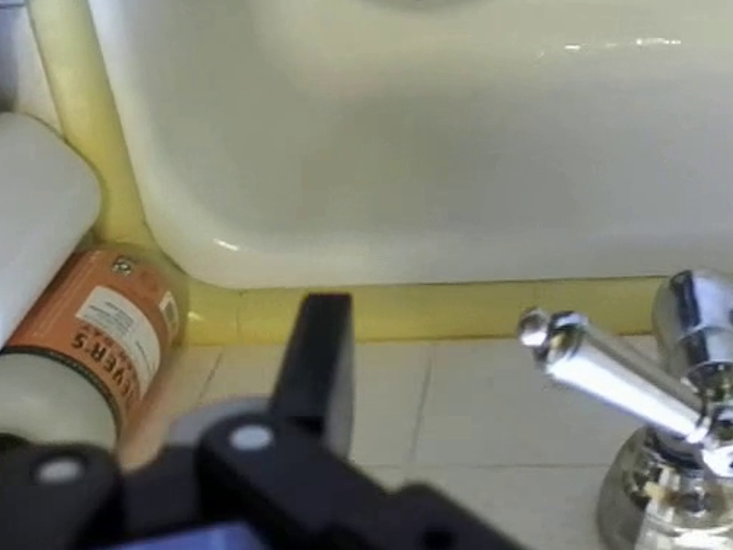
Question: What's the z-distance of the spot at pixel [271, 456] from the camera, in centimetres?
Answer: ~11.3 centimetres

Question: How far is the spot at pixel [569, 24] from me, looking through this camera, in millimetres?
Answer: ~613 millimetres

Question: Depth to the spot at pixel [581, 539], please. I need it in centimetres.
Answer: ~40.9 centimetres

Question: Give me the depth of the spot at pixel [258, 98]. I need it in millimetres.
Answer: ~608 millimetres

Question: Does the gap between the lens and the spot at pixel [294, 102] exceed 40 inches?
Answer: No

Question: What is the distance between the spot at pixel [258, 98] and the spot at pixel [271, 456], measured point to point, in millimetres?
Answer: ~511 millimetres

